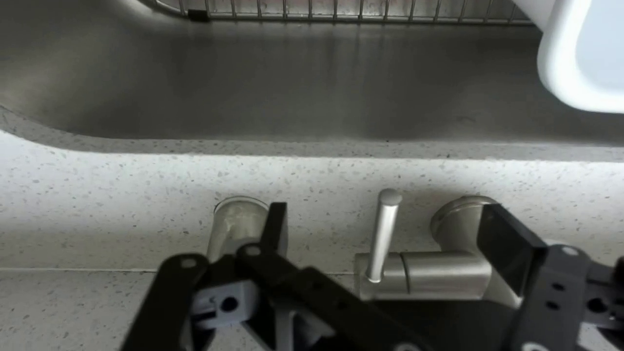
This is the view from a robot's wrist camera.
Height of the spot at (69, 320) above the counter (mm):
47
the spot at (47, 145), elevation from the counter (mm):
0
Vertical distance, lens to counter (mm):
186
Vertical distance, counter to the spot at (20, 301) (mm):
30
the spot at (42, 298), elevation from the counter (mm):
28
